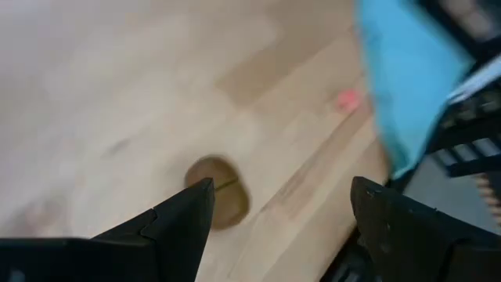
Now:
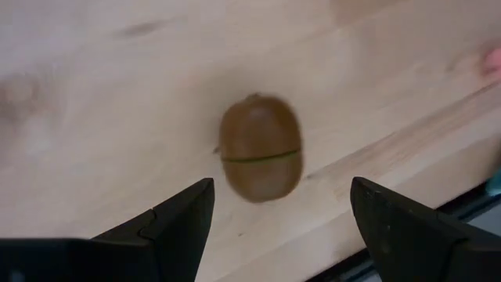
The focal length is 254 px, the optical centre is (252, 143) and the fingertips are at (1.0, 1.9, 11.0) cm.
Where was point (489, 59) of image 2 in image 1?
[338, 101]
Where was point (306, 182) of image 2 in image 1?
[264, 211]
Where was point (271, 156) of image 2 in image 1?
[218, 187]
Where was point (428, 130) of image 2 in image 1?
[327, 152]
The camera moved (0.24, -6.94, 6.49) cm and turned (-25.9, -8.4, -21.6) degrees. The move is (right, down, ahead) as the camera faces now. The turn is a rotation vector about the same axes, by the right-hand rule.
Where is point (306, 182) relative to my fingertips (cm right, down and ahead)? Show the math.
Match in image 1: (264, 211)
Lens distortion: small
With the camera's turn undone = (264, 211) rotated by (25.9, 8.4, 21.6) degrees = (297, 103)
Parallax in y = 103 − 182 = -79 px
Pixels from centre = 103 − 143 = -40 px
Depth = (focal length × move down − pixels from centre × move ahead) ÷ parallax = (254 × (-6.94) − (-40) × 6.49) ÷ (-79) = (-1762.76 − (-259.6)) ÷ (-79) = -1503.16 ÷ (-79) = 19.0 cm
Right of the camera = (x − centre x) × depth ÷ focal length = (306 − 252) × 19.0 ÷ 254 = 4.0 cm
Down from the camera = (y − centre y) × depth ÷ focal length = (182 − 143) × 19.0 ÷ 254 = 2.9 cm
Offset = (right, down, depth) − fingertips = (4.0, 2.9, 19.0) − (1.0, 1.9, 11.0) = (3.0, 1.0, 8.0) cm
Between the fingers? no
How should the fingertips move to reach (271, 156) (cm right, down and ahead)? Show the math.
Match in image 1: (218, 187)
Lens distortion: small
With the camera's turn undone = (218, 187) rotated by (25.9, 8.4, 21.6) degrees = (263, 63)
Parallax in y = 63 − 156 = -93 px
Pixels from centre = 63 − 143 = -80 px
Depth = (focal length × move down − pixels from centre × move ahead) ÷ parallax = (254 × (-6.94) − (-80) × 6.49) ÷ (-93) = (-1762.76 − (-519.2)) ÷ (-93) = -1243.56 ÷ (-93) = 13.4 cm
Right of the camera = (x − centre x) × depth ÷ focal length = (271 − 252) × 13.4 ÷ 254 = 1.0 cm
Down from the camera = (y − centre y) × depth ÷ focal length = (156 − 143) × 13.4 ÷ 254 = 0.7 cm
Offset = (right, down, depth) − fingertips = (1.0, 0.7, 13.4) − (1.0, 1.9, 11.0) = (0.0, -1.2, 2.4) cm
Between the fingers? no
